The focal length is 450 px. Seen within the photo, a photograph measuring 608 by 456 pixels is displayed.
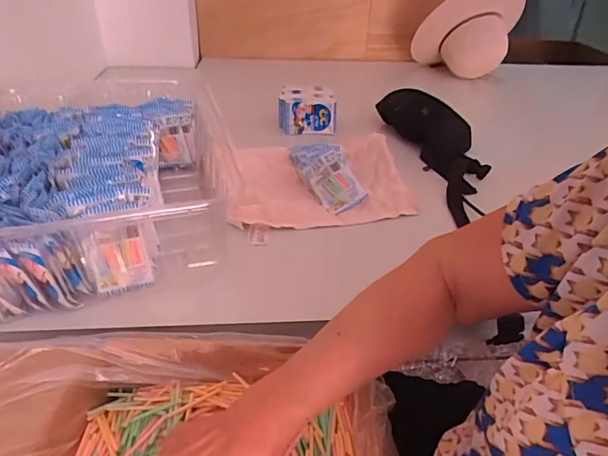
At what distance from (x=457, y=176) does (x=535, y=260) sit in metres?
0.494

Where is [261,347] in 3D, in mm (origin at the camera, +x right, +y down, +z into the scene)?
(-43, 120, 452)

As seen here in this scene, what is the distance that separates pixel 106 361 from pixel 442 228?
49.6 centimetres

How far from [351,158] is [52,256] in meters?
0.487

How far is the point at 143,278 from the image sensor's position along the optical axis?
0.546 metres

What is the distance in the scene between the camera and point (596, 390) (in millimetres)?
238

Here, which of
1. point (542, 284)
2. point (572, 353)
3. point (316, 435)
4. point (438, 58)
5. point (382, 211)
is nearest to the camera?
point (572, 353)

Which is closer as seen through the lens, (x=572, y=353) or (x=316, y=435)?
(x=572, y=353)

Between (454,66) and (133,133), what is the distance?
1000 millimetres

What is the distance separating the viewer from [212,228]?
24.46 inches

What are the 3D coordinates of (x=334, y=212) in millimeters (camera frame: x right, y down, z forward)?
(47, -23, 682)

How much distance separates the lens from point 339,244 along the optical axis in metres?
0.664

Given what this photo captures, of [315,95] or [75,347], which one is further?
[315,95]

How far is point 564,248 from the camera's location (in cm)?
28.6

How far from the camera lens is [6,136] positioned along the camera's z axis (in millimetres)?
639

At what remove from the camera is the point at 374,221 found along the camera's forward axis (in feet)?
2.213

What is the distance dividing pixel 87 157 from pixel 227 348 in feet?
1.146

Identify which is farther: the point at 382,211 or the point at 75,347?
the point at 382,211

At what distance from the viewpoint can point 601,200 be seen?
267 mm

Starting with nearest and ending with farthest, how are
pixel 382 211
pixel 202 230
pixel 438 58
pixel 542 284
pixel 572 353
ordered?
pixel 572 353 → pixel 542 284 → pixel 202 230 → pixel 382 211 → pixel 438 58

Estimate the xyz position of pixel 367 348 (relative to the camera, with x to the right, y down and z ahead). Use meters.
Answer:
(0.052, 0.100, 0.369)

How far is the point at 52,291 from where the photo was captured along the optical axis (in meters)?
0.491

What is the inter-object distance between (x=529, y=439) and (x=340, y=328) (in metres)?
0.161
